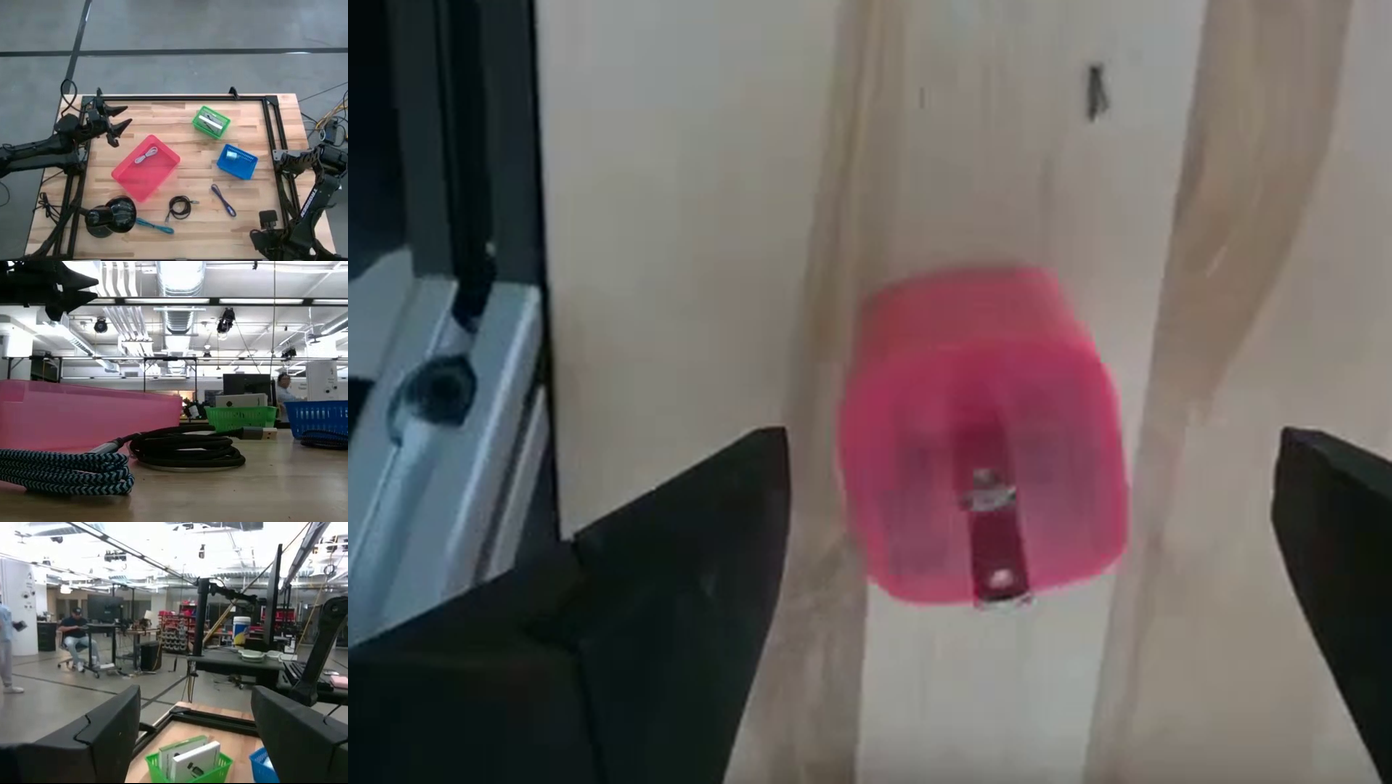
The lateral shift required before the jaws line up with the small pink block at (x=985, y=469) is 0.8 centimeters to the left.
